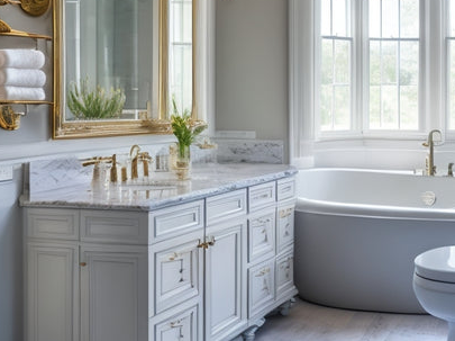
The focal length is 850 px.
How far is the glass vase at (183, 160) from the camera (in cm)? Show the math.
Opposite edges: (183, 144), (183, 180)
Real size: about 16.9 cm
Size in the image = 180 - 144 = 36 px
Distance = focal length * real size / size in the image = 850 * 16.9 / 36 = 399.0 cm
